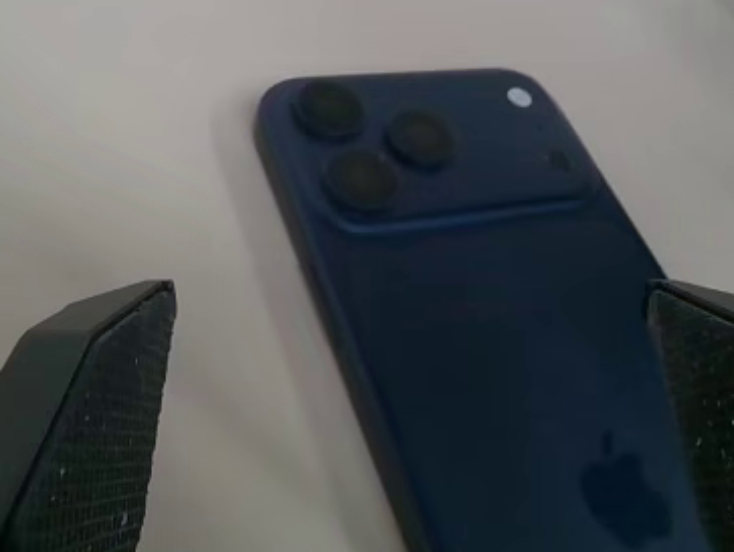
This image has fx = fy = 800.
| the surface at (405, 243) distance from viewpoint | 16 cm |
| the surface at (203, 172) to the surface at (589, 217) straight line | 9 cm |
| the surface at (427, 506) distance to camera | 13 cm |
